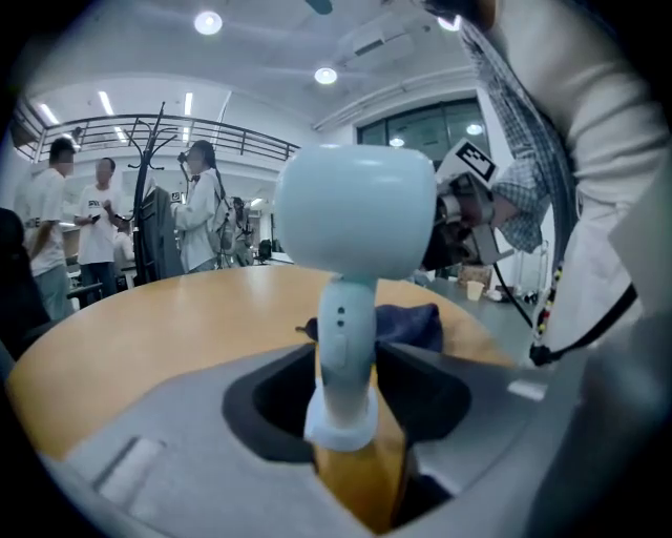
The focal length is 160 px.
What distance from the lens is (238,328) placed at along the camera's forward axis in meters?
0.231

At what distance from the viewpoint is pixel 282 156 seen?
3.036 metres

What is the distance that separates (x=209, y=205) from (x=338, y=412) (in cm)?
115.5

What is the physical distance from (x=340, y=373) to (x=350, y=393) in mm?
19

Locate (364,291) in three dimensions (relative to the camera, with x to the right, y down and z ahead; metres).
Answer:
(0.011, 0.011, 0.070)

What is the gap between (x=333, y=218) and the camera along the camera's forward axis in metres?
0.056

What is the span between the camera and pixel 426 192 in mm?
51

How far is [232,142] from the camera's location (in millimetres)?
2267

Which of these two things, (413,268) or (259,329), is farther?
(259,329)

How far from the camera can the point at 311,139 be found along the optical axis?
339.4 cm

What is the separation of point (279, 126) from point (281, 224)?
4.410 meters

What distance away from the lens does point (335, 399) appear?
0.079 metres

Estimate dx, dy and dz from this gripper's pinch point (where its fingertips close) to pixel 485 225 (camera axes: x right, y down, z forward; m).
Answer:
(0.161, -0.101, 0.032)

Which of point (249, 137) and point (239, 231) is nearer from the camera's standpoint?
point (239, 231)

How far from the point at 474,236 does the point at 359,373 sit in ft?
0.613

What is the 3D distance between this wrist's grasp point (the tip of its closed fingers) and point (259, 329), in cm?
19.5

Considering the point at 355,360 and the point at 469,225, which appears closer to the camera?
the point at 355,360

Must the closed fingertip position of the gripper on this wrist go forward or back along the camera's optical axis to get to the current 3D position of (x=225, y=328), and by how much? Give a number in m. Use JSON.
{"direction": "forward", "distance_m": 0.114}

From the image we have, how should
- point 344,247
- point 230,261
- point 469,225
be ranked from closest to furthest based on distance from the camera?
point 344,247 < point 469,225 < point 230,261

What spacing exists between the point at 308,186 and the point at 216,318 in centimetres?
32.5

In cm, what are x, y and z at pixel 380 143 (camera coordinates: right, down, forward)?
(92.0, -280.8, 301.4)

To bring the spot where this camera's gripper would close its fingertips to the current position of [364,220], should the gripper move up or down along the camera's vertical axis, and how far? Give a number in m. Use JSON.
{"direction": "up", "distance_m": 0.070}

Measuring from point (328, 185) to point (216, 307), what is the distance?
0.383 m

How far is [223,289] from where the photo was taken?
40.4 centimetres

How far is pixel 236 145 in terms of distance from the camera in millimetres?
2344

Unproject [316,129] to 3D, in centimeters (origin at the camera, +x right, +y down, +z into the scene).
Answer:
(-62.6, -360.0, 337.2)

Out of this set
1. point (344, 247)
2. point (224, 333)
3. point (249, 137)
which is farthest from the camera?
point (249, 137)
